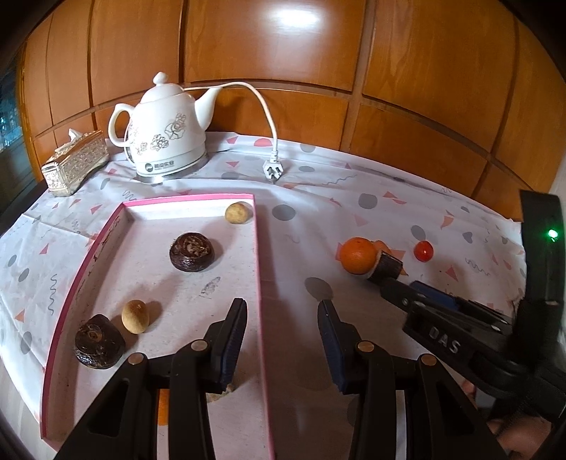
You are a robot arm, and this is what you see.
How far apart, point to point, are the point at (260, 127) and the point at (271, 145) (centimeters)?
6.3 centimetres
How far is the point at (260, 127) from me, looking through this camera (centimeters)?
41.6 centimetres
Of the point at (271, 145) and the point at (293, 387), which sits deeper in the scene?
the point at (271, 145)
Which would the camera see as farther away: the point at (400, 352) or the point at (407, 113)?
the point at (407, 113)
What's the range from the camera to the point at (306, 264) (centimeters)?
22.2 centimetres
